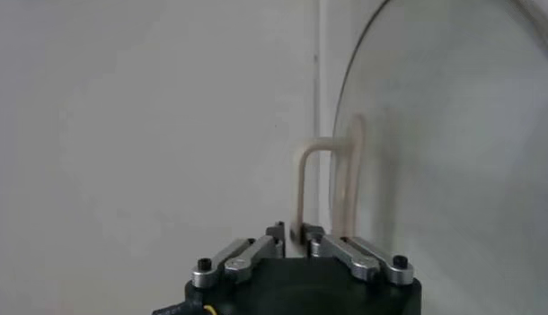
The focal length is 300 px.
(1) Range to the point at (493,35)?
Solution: 13.8 centimetres
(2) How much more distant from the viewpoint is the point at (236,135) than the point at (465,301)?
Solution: 33.6 centimetres
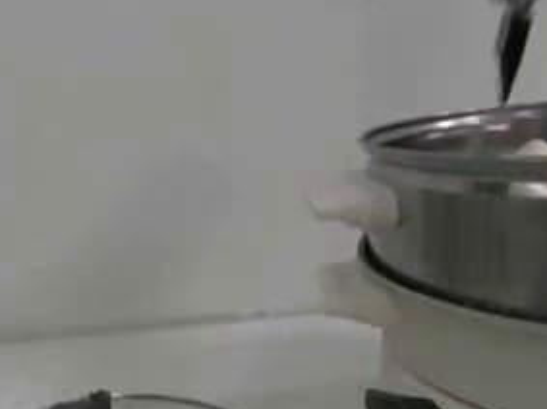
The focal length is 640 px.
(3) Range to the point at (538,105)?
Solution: 52.4 centimetres
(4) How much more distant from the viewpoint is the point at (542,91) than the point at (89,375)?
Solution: 9.2 centimetres
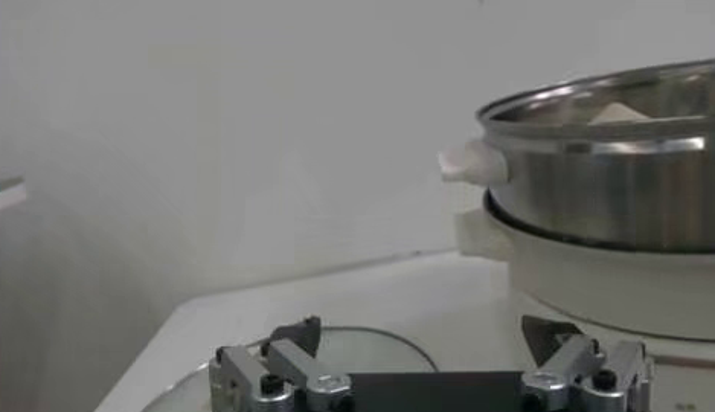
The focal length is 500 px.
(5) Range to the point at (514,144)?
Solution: 32.4 centimetres
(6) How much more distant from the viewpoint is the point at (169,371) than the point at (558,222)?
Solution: 25.4 centimetres
